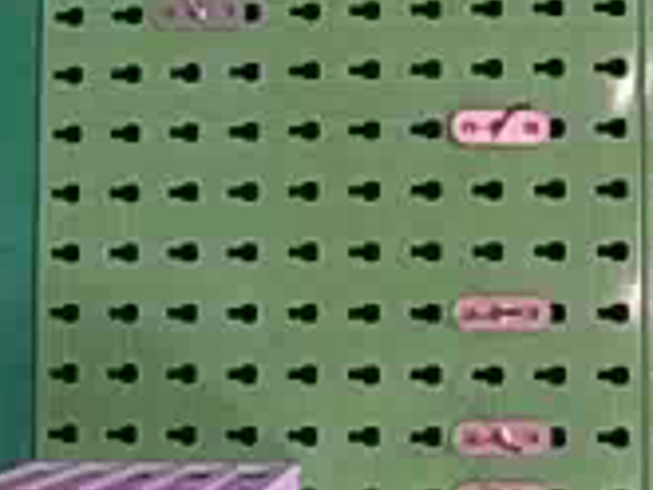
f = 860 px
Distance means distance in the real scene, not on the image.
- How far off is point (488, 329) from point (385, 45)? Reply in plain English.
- That's roughly 0.250 m.
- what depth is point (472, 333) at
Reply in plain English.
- About 0.682 m.
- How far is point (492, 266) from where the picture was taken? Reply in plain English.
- Looks like 0.685 m.
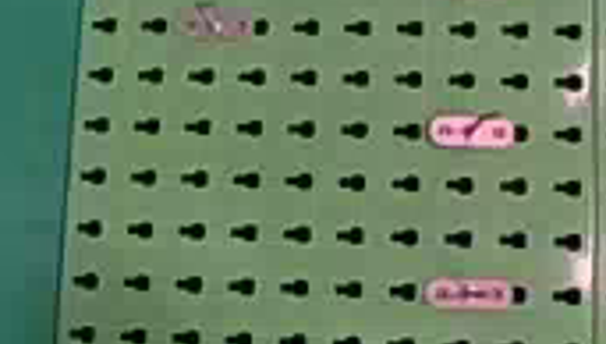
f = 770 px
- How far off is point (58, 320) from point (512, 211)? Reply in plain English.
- That's roughly 0.439 m.
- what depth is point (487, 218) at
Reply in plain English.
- About 0.698 m.
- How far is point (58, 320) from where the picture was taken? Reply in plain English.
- Looks like 0.740 m.
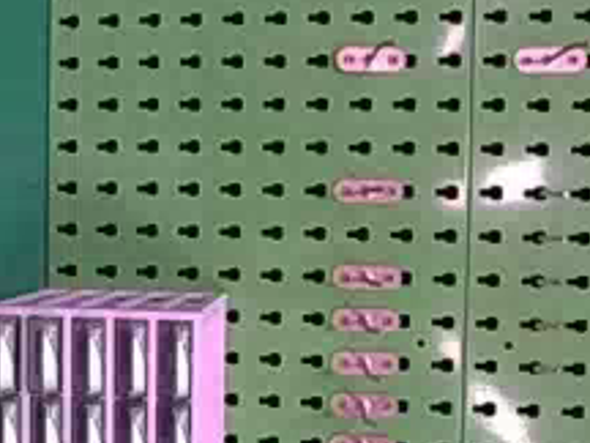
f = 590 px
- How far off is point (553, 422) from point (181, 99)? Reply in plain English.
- That's roughly 0.574 m.
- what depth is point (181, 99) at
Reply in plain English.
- About 0.700 m.
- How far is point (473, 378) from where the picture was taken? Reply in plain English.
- Looks like 0.690 m.
